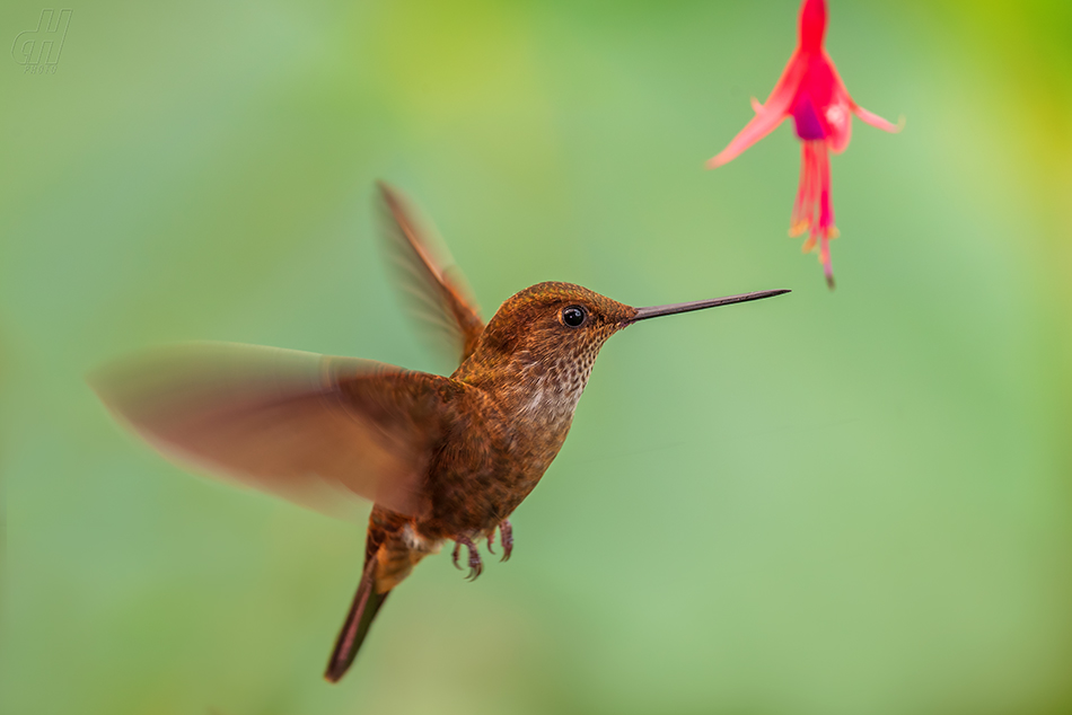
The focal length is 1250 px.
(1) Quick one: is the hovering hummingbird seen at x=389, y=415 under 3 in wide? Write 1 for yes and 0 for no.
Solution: 0
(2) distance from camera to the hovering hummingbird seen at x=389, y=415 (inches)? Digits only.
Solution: 9.7
